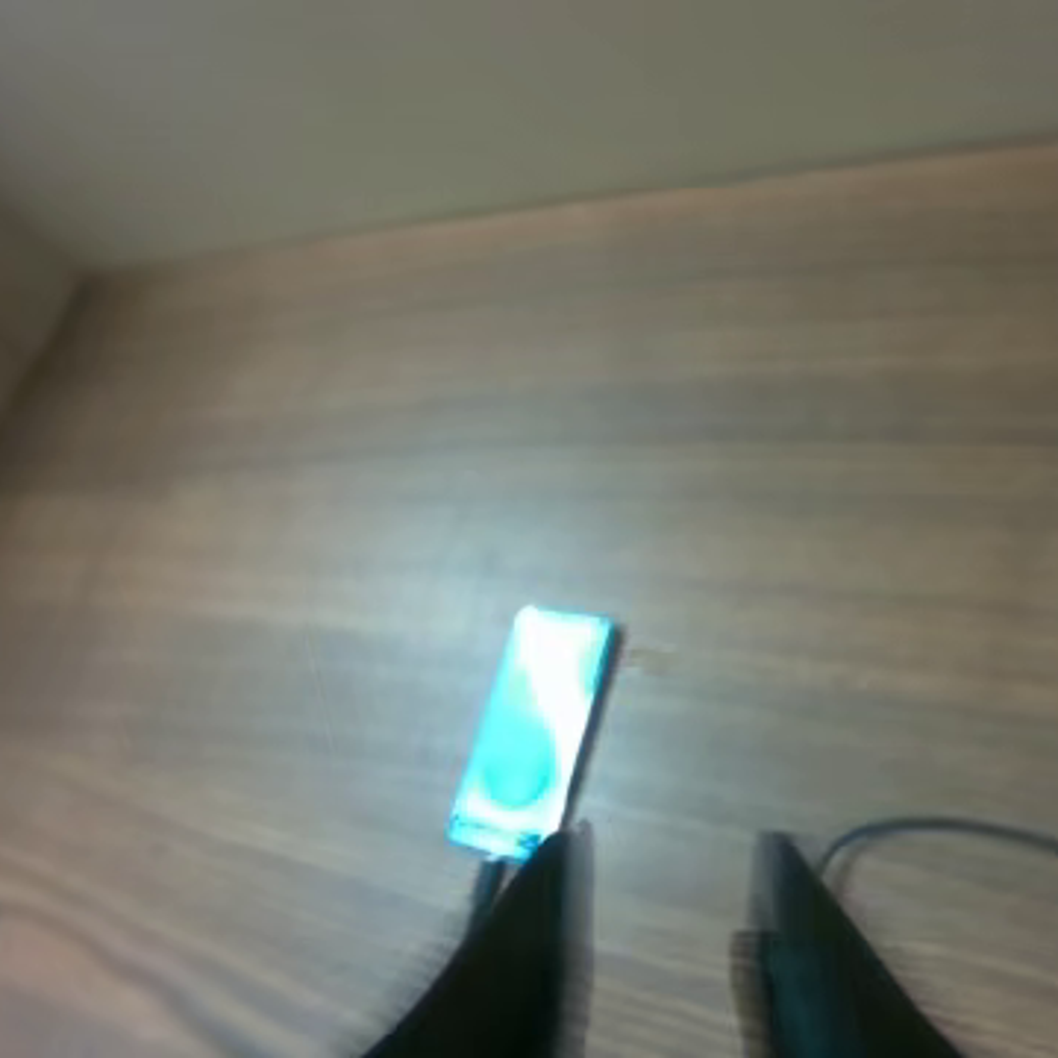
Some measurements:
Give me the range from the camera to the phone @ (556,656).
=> 58.0 centimetres
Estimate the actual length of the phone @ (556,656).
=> 14.8 centimetres
